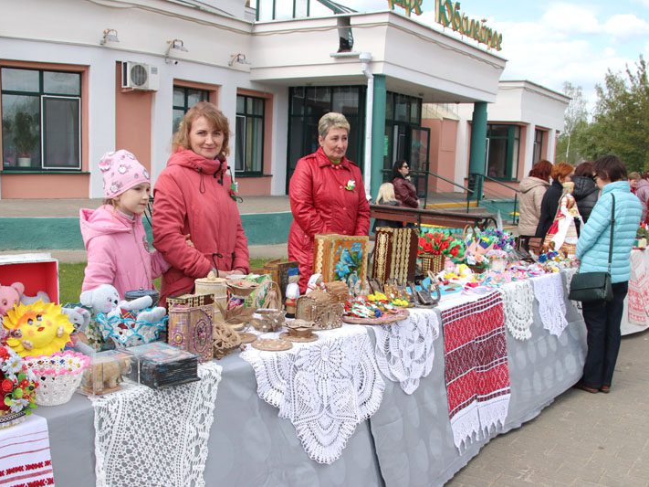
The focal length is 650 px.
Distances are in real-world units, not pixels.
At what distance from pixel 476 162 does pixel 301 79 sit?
20.6ft

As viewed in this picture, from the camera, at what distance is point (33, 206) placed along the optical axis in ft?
36.4

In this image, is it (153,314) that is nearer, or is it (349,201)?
(153,314)

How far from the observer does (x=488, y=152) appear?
24.4 m

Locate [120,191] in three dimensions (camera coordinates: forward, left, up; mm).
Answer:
(2577, 802, 205)

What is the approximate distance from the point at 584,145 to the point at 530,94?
21126mm

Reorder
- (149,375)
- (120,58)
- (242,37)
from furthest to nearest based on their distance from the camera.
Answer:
(242,37) → (120,58) → (149,375)

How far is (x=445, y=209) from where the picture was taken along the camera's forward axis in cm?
1660

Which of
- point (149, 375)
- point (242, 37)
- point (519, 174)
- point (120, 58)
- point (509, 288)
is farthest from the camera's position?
point (519, 174)

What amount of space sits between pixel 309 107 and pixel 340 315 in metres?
13.8

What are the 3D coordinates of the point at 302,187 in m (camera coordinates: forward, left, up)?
(4.07, 0.14, 0.35)

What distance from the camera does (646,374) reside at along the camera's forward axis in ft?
17.9

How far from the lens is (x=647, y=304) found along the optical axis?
6872 mm

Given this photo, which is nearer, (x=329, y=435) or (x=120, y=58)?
(x=329, y=435)

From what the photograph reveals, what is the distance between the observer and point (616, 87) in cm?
2692

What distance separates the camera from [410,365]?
118 inches

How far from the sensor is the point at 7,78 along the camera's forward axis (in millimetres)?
11820

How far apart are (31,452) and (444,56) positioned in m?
15.6

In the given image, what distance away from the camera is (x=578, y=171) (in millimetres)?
6578

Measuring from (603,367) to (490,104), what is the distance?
19.2 metres

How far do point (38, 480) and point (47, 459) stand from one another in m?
0.05

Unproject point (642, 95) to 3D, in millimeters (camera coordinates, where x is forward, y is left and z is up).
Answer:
(25377, -12310, 5731)

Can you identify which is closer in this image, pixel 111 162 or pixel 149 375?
pixel 149 375
